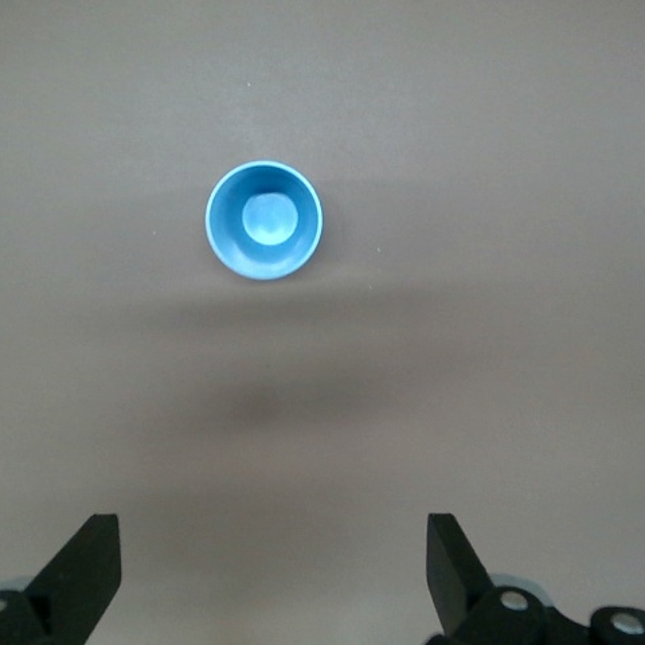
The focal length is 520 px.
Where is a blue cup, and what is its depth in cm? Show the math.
Position in the image: (264, 211)
Edge pixels: (264, 161), (264, 278)
Span in the image = 278 − 161 = 117 px
Real span ≈ 9.3 cm
Distance from the camera = focal length × real span / span in the image = 520 × 9.3 / 117 = 41.3 cm
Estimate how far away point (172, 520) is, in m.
0.521
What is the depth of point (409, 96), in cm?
43.3
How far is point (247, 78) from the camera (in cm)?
42.5
